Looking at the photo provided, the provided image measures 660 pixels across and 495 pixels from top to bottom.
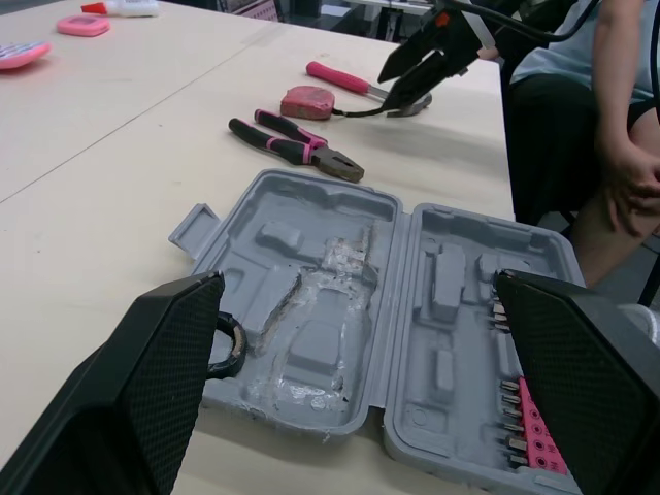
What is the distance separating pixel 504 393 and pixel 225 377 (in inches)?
5.81

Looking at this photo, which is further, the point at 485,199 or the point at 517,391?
the point at 485,199

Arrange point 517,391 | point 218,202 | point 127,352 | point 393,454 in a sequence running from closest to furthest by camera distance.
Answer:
point 127,352, point 393,454, point 517,391, point 218,202

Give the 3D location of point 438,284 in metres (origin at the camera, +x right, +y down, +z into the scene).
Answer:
(0.070, 0.022, 0.258)

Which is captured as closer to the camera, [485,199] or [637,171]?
[485,199]

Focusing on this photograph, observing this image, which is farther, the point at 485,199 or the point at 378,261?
the point at 485,199

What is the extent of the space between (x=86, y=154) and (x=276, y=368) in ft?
0.958

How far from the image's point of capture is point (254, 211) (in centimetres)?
31.1

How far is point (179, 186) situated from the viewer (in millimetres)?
345

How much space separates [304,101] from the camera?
458 mm

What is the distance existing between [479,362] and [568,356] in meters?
0.169

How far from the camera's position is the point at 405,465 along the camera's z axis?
0.191 meters

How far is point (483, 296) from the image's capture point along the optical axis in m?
0.263

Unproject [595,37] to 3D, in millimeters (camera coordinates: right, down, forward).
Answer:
(562, -448, 831)

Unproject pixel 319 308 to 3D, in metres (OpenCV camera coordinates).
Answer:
(-0.006, 0.036, 0.249)

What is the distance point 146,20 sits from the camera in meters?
0.704

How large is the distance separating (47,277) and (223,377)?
14.7 centimetres

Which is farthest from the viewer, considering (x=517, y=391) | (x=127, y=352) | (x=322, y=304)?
(x=322, y=304)

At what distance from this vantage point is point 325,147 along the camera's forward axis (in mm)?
392

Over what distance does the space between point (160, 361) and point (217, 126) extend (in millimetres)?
405

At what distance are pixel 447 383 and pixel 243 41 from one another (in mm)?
645

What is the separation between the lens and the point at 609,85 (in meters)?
0.811

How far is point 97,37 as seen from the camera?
611 millimetres
